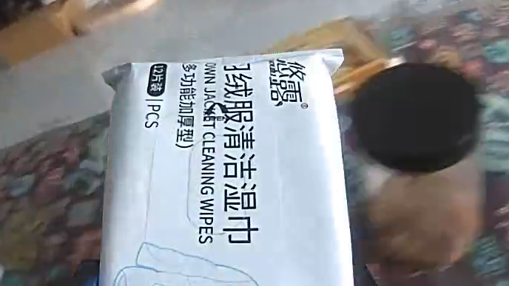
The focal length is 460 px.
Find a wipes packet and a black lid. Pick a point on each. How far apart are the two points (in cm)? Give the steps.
Wipes packet: pixel (227, 253), depth: about 10.7 cm
Black lid: pixel (416, 116), depth: about 23.8 cm
Offset in the image plane: about 11.7 cm
Depth offset = 23.8 - 10.7 = 13.1 cm
Distance = sqrt(offset in the image plane^2 + depth offset^2) = sqrt(11.7^2 + 13.1^2) = 17.6 cm
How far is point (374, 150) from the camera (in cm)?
24.0
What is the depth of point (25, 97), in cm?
243.4
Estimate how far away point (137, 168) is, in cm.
12.2
